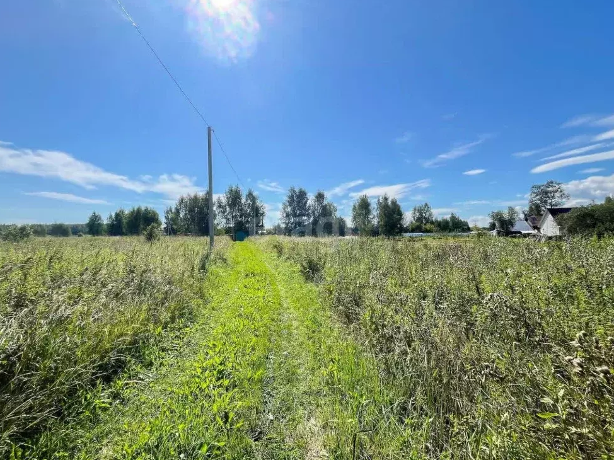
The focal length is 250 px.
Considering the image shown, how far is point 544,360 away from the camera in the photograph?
236 centimetres

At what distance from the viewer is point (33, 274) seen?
452 centimetres

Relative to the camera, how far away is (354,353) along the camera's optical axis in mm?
3814

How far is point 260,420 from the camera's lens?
9.06 ft

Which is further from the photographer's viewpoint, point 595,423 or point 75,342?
point 75,342

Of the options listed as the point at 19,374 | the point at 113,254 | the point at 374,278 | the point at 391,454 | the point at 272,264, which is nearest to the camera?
the point at 391,454

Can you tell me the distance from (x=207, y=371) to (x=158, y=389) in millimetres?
603

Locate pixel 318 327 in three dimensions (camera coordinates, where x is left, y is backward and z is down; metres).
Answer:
(-0.22, -5.18, 2.06)

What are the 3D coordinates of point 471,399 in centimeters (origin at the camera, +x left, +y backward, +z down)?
(-167, -255, 172)

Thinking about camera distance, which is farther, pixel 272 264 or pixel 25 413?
pixel 272 264

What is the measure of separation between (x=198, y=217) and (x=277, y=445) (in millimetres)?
71414

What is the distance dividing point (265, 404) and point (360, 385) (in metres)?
1.22

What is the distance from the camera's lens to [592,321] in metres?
2.33

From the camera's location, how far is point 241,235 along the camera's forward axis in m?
48.6

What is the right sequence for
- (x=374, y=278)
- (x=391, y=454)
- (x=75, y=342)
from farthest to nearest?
(x=374, y=278), (x=75, y=342), (x=391, y=454)

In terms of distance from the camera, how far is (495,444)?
1.79m

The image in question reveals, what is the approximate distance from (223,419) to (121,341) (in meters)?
2.37

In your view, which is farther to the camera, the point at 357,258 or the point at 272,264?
the point at 272,264

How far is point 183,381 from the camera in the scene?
315cm

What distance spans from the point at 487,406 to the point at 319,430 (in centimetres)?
161

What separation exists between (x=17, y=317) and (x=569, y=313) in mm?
6238

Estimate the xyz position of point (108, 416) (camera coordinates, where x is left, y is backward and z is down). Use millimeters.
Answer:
(2208, -2692, 2072)

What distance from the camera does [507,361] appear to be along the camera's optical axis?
242 centimetres
